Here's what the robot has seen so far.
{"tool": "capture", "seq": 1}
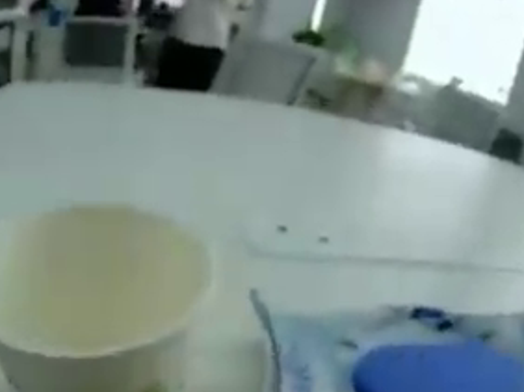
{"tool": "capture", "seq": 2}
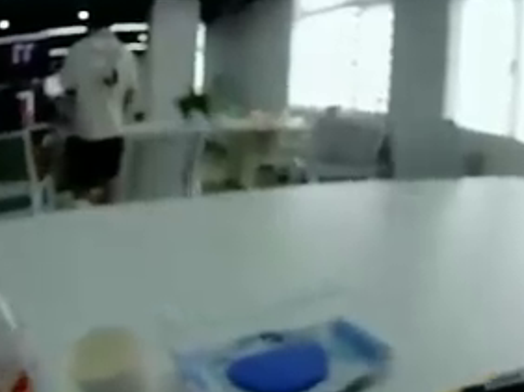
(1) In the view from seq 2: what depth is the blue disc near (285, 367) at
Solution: 369 mm.
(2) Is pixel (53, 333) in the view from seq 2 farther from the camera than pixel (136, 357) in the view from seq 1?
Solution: Yes.
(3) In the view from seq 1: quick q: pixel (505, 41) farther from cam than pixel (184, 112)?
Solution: Yes.
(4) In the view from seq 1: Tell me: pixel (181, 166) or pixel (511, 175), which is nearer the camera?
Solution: Pixel (181, 166).
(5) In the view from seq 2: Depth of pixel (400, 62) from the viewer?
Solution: 3025 mm.
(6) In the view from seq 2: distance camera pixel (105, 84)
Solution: 2307 mm.
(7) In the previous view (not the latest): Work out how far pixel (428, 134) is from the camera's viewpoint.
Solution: 2268 mm.
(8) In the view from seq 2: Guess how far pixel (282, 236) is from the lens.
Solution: 778 mm.
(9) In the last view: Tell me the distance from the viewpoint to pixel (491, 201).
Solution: 1182 mm.
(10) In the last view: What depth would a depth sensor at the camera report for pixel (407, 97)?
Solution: 2996 mm.
